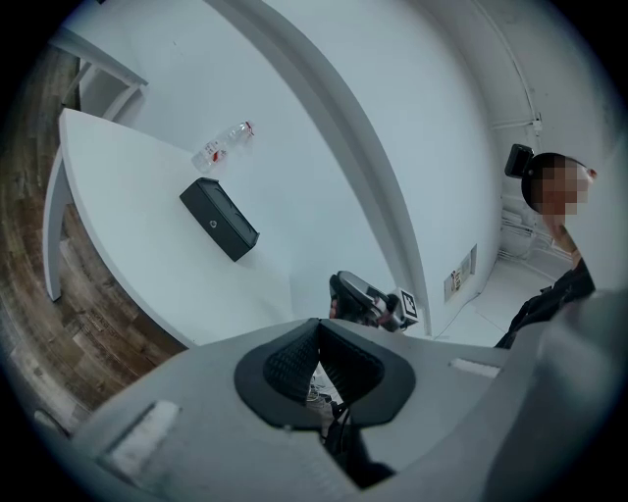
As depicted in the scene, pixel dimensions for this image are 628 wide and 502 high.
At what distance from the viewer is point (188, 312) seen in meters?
0.187

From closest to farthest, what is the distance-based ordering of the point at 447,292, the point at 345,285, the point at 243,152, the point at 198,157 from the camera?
the point at 345,285 < the point at 198,157 < the point at 243,152 < the point at 447,292

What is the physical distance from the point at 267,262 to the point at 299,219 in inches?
10.30

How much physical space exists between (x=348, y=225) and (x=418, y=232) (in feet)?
1.308

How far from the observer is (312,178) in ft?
2.187

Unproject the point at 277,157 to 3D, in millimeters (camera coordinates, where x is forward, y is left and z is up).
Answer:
(598, 171, 417)

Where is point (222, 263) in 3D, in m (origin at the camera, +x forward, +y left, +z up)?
(0.346, 0.240, -0.037)

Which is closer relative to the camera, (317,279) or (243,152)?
(243,152)

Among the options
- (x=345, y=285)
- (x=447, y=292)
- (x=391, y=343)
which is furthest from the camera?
(x=447, y=292)

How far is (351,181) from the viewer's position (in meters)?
0.713

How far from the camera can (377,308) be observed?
0.232 metres

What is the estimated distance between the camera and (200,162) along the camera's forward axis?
45.9 cm

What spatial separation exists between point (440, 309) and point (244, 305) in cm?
166.1

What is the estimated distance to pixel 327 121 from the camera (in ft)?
1.903

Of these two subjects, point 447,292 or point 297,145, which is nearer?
point 297,145

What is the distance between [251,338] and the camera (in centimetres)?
7.2

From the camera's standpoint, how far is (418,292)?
109.8 cm

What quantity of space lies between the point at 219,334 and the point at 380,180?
0.887 meters

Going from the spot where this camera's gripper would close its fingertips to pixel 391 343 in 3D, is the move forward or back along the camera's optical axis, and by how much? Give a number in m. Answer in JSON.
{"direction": "back", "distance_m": 0.044}

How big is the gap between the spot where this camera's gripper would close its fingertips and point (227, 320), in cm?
25.2

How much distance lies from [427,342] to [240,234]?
0.420 m

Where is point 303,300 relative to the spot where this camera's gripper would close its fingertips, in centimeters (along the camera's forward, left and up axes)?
(77.0, 7.8, -26.4)

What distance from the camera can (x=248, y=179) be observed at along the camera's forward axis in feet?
1.986

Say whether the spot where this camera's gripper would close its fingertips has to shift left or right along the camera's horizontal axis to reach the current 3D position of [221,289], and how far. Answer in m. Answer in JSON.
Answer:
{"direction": "left", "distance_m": 0.217}

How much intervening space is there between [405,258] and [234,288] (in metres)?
1.085

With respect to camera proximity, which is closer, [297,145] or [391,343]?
[391,343]

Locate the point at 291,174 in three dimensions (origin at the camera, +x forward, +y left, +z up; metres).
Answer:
(0.639, 0.107, 0.349)
